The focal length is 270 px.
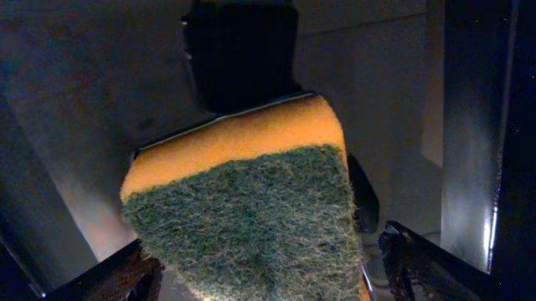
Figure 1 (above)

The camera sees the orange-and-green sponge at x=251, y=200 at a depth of 6.7 centimetres.
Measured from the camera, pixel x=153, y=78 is 8.1 centimetres away.
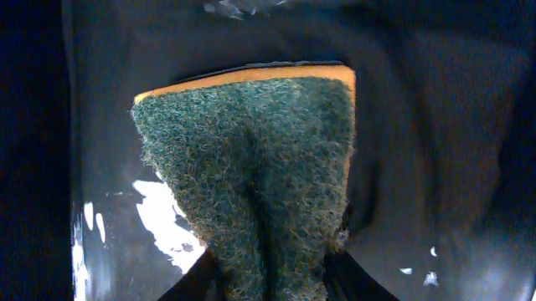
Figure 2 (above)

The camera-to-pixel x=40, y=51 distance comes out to 9.2 centimetres.
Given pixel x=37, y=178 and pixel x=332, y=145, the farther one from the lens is pixel x=37, y=178.
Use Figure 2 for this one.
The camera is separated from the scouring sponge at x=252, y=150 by 7.8 centimetres.
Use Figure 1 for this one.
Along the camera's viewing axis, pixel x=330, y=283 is 7.8 centimetres out.
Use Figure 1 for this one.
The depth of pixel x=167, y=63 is 7.9 centimetres.
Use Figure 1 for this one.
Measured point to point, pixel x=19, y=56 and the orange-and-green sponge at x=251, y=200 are 7.6 centimetres apart.
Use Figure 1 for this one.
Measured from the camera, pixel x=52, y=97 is 8.0 centimetres away.
